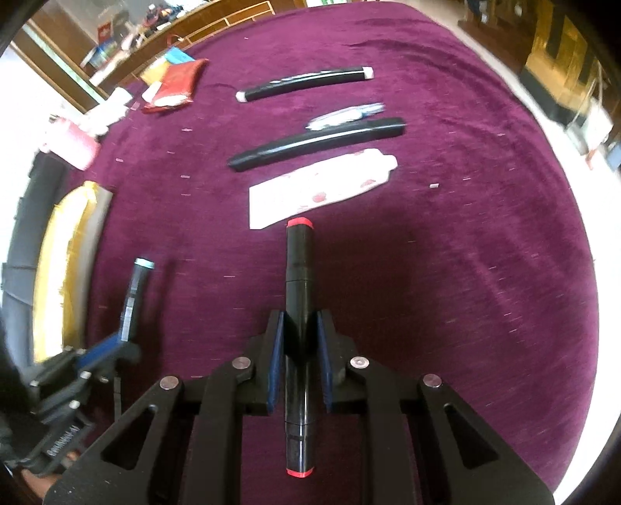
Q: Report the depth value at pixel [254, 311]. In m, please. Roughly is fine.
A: 0.15
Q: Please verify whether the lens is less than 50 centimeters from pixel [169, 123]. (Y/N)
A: Y
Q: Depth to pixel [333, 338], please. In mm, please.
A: 95
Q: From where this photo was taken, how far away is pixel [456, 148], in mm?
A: 146
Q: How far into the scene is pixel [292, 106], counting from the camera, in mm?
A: 208
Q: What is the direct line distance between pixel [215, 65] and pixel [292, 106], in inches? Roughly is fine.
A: 10
